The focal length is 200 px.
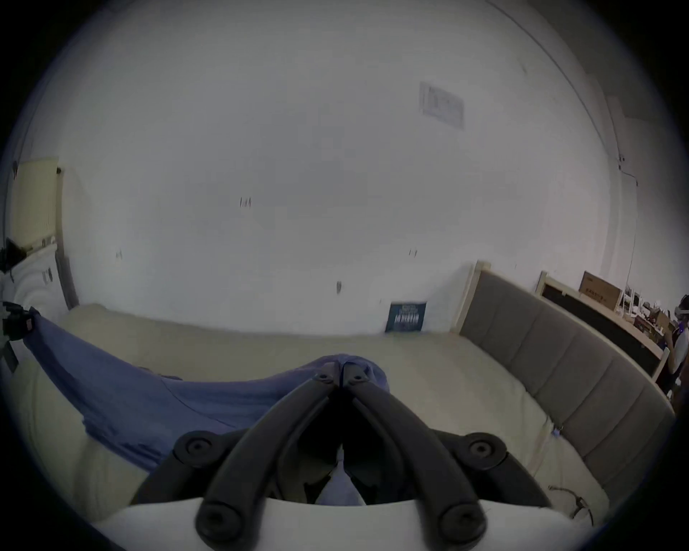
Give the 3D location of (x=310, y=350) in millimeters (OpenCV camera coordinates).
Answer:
(-113, 247, 645)

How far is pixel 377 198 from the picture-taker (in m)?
0.648

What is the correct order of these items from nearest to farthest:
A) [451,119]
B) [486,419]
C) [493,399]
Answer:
[486,419]
[493,399]
[451,119]

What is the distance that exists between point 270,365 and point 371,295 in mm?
436

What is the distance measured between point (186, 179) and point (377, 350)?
35.02 inches

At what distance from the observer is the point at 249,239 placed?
0.613 metres

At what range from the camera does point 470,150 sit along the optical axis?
633mm

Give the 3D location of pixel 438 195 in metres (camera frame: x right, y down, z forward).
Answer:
(0.354, -0.304, 0.678)

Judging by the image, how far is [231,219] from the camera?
579 millimetres

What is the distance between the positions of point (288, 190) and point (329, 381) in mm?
615

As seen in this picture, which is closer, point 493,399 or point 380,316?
point 493,399

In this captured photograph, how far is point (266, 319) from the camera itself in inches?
28.17

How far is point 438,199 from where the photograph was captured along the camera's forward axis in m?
0.684

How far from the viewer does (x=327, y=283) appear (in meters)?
0.717

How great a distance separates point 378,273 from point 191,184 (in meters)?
0.735

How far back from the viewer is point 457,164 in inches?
25.51

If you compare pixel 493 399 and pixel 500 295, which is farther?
pixel 500 295

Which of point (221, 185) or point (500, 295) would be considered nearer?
point (221, 185)

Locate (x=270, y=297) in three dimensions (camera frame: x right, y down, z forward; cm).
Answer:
(-26.2, 7.6, 69.1)

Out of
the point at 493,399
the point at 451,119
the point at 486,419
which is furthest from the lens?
the point at 451,119

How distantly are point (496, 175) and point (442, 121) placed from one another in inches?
14.05

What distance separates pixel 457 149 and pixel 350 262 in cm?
62.9

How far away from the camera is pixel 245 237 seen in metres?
0.608
